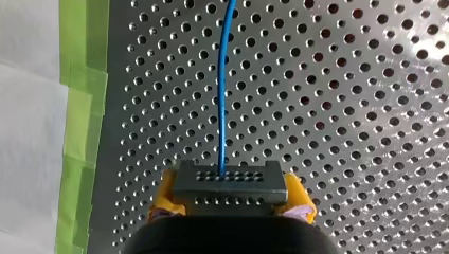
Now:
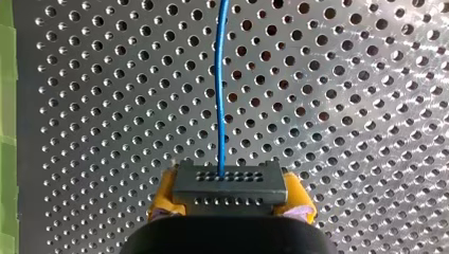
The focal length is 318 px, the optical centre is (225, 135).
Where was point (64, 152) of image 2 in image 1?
[136, 178]
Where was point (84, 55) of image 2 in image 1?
[164, 98]
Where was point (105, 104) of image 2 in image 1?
[177, 139]
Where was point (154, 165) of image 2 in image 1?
hidden
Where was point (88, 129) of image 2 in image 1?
[160, 160]
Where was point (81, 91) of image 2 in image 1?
[158, 127]
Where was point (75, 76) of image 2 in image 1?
[155, 115]
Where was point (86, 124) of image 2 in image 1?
[159, 155]
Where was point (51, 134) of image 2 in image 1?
[127, 162]
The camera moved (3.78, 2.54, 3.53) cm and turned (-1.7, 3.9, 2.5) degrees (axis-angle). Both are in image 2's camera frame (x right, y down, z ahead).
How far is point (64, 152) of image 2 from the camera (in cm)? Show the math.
Same point in image 1: (136, 178)
Lens distortion: small
With the camera's turn undone = (136, 178) rotated by (1.7, -3.9, -2.5) degrees = (114, 174)
Parallax in x = 114 - 64 = 50 px
Pixels from centre = 114 - 225 = -111 px
Depth = (focal length × move right - pixels from centre × move ahead) / parallax = (318 × 3.78 - (-111) × 3.53) / 50 = (1202.04 - (-391.83)) / 50 = 1593.87 / 50 = 31.9 cm
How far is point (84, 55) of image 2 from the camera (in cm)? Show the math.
Same point in image 1: (164, 98)
Lens distortion: small
With the camera's turn undone = (164, 98) rotated by (1.7, -3.9, -2.5) degrees = (139, 91)
Parallax in x = 139 - 84 = 55 px
Pixels from centre = 139 - 225 = -86 px
Depth = (focal length × move right - pixels from centre × move ahead) / parallax = (318 × 3.78 - (-86) × 3.53) / 55 = (1202.04 - (-303.58)) / 55 = 1505.62 / 55 = 27.4 cm
